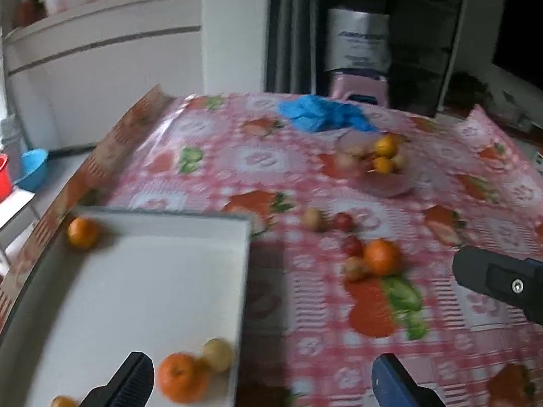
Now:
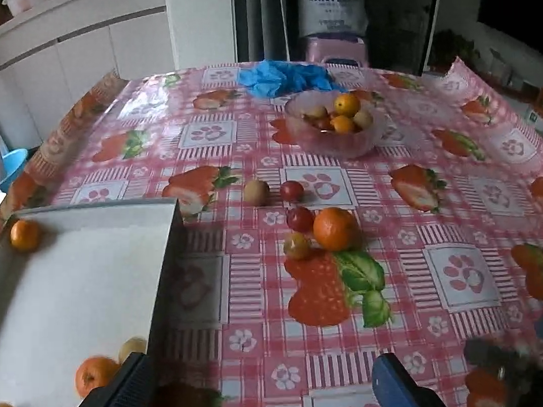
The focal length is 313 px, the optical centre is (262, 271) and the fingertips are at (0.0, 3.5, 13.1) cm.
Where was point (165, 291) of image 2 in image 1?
[243, 299]
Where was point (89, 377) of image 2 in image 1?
[177, 372]
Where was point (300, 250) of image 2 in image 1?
[355, 273]
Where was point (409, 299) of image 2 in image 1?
[441, 319]
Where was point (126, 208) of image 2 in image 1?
[195, 219]
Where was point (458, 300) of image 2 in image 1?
[479, 322]
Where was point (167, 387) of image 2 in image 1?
[243, 385]
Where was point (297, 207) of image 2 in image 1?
[350, 236]
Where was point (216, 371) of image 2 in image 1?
[288, 372]
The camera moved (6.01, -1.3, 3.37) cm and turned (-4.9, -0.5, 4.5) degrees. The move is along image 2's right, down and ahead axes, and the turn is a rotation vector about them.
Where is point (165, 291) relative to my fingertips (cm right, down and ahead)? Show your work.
In image 1: (243, 299)
Lens distortion: small
With the camera's turn undone = (243, 299) rotated by (4.9, 0.5, -4.5) degrees = (247, 273)
Parallax in x = 247 - 165 = 82 px
Pixels from centre = 247 - 262 = -15 px
Depth = (focal length * move right - pixels from centre * move ahead) / parallax = (313 * 6.01 - (-15) * 3.37) / 82 = (1881.13 - (-50.55)) / 82 = 1931.68 / 82 = 23.6 cm
Right of the camera ~ -7.6 cm
Down from the camera ~ 1.6 cm
Offset = (right, down, depth) - fingertips = (-7.6, 1.6, 23.6) - (0.0, 3.5, 13.1) = (-7.6, -1.9, 10.5) cm
Between the fingers? no
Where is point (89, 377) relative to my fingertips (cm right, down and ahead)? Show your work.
In image 1: (177, 372)
Lens distortion: too large to triangulate
Depth ~ 17.2 cm
Right of the camera ~ -11.2 cm
Down from the camera ~ 6.9 cm
Offset = (right, down, depth) - fingertips = (-11.2, 6.9, 17.2) - (0.0, 3.5, 13.1) = (-11.2, 3.4, 4.1) cm
Between the fingers? no
